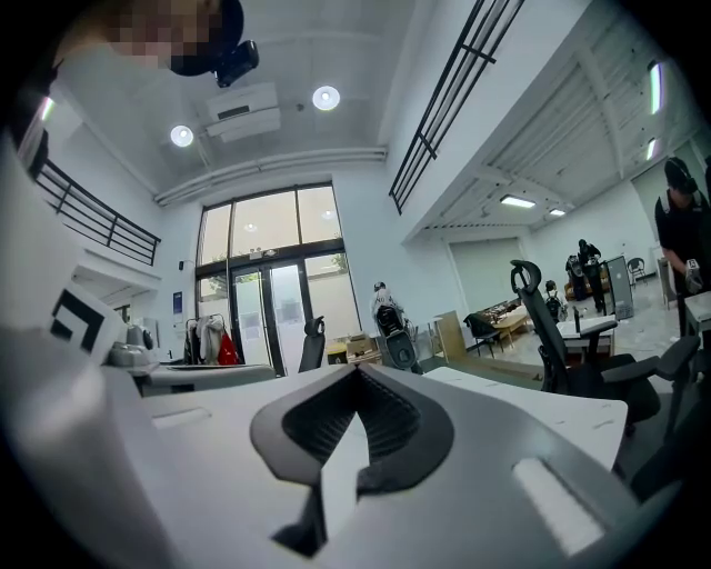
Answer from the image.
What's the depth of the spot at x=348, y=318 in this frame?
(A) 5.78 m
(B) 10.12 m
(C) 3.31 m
C
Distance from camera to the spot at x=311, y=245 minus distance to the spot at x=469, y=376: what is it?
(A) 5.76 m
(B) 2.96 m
B
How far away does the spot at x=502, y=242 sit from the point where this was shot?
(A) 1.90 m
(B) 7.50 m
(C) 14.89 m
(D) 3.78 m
D
